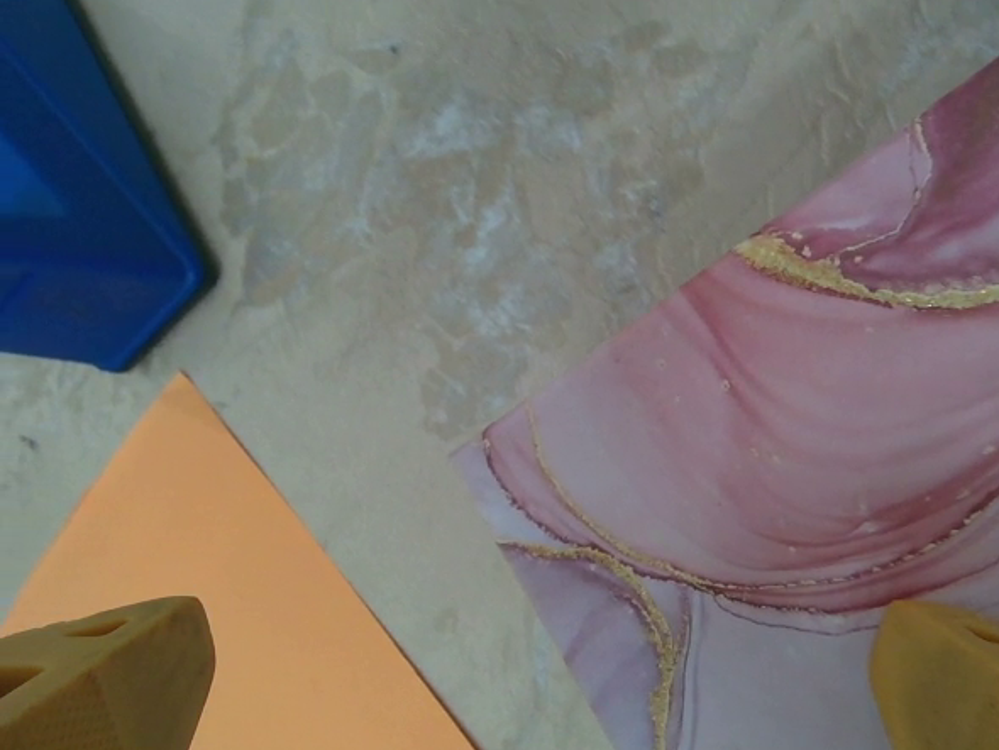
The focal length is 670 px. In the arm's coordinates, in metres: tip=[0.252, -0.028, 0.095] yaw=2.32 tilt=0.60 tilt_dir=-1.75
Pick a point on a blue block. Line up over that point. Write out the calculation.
Blue block: at (104, 263)
Spot straight below the gripper: (671, 522)
Error right in the image ≈ -0.160 m
Error up in the image ≈ 0.073 m
Image right, in the arm's axes = (cos(yaw), sin(yaw)) = (cos(2.32), sin(2.32)) = (-0.681, 0.732)
Image up, in the arm's axes = (-sin(yaw), cos(yaw)) = (-0.732, -0.681)
Move = error right × image right + error up × image up = -0.160 × (-0.681, 0.732) + 0.073 × (-0.732, -0.681) = (0.056, -0.167) m
Target = tip + move = (0.252, -0.028) + (0.056, -0.167) = (0.308, -0.195) m
Distance to move = √(0.056² + (-0.167)²) = 0.176 m
Lined up before moving (within 0.02 m)? 0.176 ≥ 0.02, so no
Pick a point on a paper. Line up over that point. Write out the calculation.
Paper: at (317, 711)
Spot straight below the gripper: (671, 522)
Error right in the image ≈ -0.117 m
Error up in the image ≈ -0.071 m
Image right, in the arm's axes = (cos(yaw), sin(yaw)) = (cos(2.32), sin(2.32)) = (-0.681, 0.732)
Image up, in the arm's axes = (-sin(yaw), cos(yaw)) = (-0.732, -0.681)
Move = error right × image right + error up × image up = -0.117 × (-0.681, 0.732) + (-0.071) × (-0.732, -0.681) = (0.132, -0.037) m
Target = tip + move = (0.252, -0.028) + (0.132, -0.037) = (0.384, -0.065) m
Distance to move = √(0.132² + (-0.037)²) = 0.137 m
Lined up before moving (within 0.02 m)? 0.137 ≥ 0.02, so no
